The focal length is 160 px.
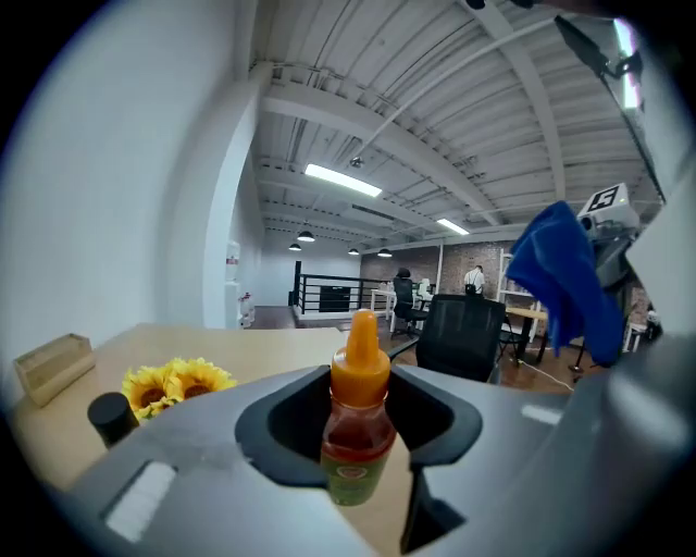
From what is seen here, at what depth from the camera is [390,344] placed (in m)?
2.520

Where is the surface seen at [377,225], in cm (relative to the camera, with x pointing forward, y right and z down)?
(494.1, 84.0, -171.5)

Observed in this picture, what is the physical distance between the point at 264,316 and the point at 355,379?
3895mm

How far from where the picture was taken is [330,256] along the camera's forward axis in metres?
5.033

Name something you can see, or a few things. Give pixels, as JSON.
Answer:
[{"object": "small sauce bottle", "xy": [359, 426]}]

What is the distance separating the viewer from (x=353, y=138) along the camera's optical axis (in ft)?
6.266

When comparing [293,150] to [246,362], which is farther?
[293,150]

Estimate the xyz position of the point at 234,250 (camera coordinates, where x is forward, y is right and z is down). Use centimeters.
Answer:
(157.5, -128.6, -32.9)

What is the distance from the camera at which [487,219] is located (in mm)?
2968

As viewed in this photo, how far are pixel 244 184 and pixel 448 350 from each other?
3.369m

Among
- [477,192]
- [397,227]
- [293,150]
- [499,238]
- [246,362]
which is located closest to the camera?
[246,362]

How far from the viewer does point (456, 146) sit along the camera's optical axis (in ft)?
5.508

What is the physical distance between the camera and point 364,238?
5319 millimetres

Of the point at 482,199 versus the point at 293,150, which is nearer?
the point at 293,150

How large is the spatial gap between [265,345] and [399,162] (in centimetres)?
299.7

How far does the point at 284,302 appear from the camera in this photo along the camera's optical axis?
4732 millimetres

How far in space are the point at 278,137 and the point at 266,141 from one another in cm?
23.6

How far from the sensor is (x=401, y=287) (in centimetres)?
284.7
